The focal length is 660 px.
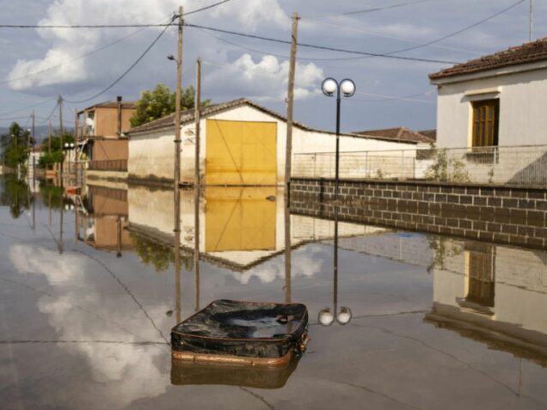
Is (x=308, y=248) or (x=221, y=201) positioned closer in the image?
(x=308, y=248)

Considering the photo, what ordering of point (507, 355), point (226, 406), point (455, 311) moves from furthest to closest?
point (455, 311) > point (507, 355) > point (226, 406)

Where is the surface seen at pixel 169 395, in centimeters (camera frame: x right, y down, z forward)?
(-65, 119, 415)

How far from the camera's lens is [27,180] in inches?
2375

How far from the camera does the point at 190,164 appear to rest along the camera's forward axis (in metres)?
36.6

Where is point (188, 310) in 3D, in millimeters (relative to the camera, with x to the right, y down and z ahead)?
(-824, 1029, 6479)

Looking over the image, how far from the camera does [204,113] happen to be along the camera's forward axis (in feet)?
119

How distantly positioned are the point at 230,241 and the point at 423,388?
28.7ft

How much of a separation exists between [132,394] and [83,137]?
68695mm

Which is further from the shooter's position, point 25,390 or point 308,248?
point 308,248

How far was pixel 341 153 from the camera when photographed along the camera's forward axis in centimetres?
3294

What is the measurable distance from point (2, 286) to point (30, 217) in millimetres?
10877

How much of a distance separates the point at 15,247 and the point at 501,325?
346 inches

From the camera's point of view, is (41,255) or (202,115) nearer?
(41,255)

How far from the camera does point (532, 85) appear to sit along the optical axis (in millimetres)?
20144

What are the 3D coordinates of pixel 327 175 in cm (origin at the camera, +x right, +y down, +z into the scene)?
(243, -132, 3002)

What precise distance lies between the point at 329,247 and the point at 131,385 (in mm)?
7900

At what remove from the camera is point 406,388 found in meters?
4.30

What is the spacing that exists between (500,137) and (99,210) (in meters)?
13.2

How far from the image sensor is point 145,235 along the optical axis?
13616mm

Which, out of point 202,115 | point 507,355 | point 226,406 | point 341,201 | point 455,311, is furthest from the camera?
point 202,115

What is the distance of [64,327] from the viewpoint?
19.1 ft

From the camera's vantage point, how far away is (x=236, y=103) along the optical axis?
37.0m
